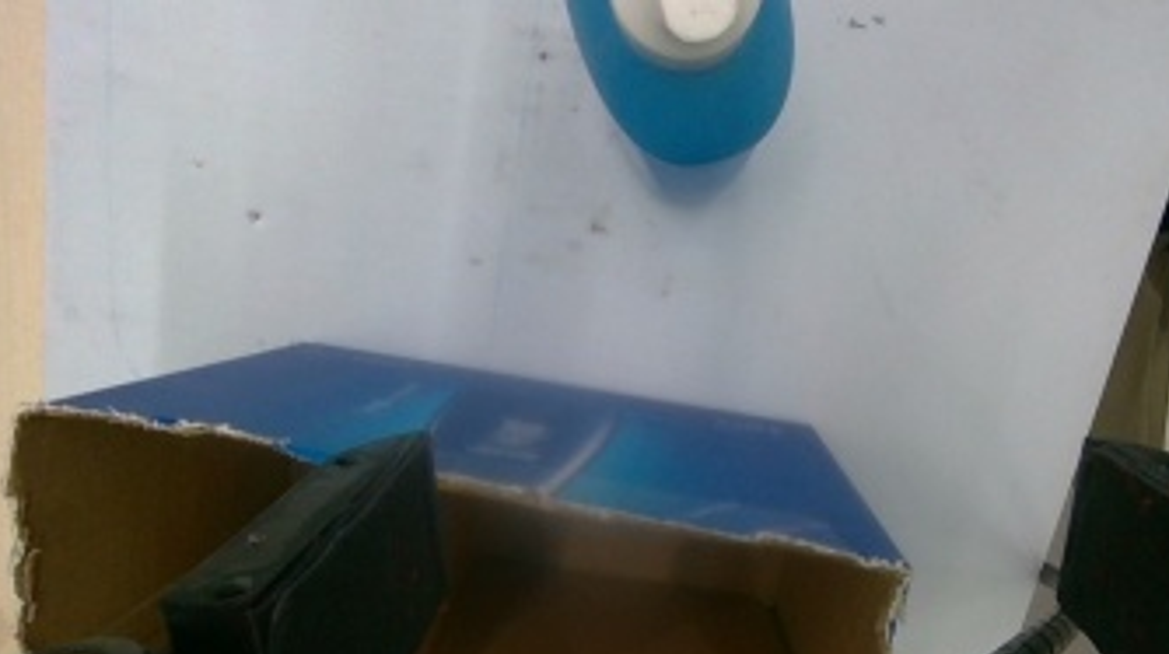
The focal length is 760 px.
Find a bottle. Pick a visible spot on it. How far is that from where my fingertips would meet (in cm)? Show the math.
Where the fingertips would meet: at (739, 471), depth ≈ 11.4 cm
Bottle: at (687, 71), depth ≈ 16.5 cm
Forward = object depth − fingertip depth = 16.5 − 11.4 = 5.1 cm
Right of the fingertips ≈ -0.7 cm
Down from the fingertips ≈ -8.4 cm
Straight-line distance = √(forward² + right² + down²) = √(5.1² + (-0.7)² + (-8.4)²) = 9.9 cm
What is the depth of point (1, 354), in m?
0.36
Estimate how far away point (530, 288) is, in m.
0.36
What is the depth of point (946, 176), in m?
0.35
